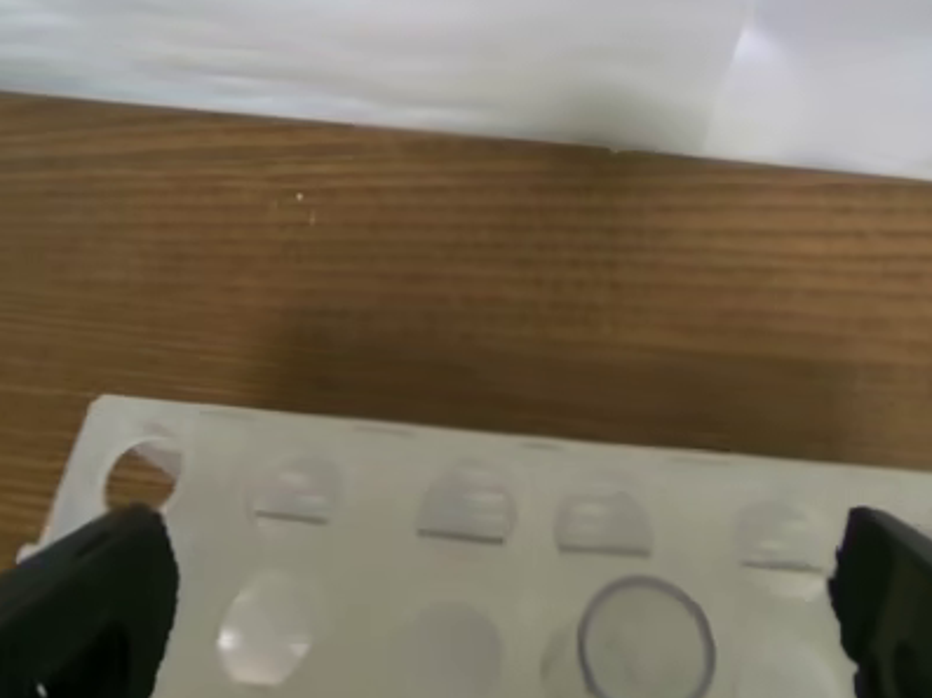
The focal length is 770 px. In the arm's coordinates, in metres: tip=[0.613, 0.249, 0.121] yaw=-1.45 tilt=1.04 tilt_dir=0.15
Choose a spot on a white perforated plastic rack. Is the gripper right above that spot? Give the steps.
White perforated plastic rack: at (449, 579)
Spot straight below the gripper: (513, 613)
Error right in the image ≈ -0.011 m
Error up in the image ≈ 0.005 m
Image right, in the arm's axes = (cos(yaw), sin(yaw)) = (cos(-1.45), sin(-1.45)) = (0.121, -0.993)
Image up, in the arm's axes = (-sin(yaw), cos(yaw)) = (0.993, 0.121)
Move = error right × image right + error up × image up = -0.011 × (0.121, -0.993) + 0.005 × (0.993, 0.121) = (0.004, 0.012) m
Target = tip + move = (0.613, 0.249) + (0.004, 0.012) = (0.617, 0.261) m
Length of the move = √(0.004² + 0.012²) = 0.013 m
Lined up (within 0.02 m)? 0.013 < 0.02, so yes
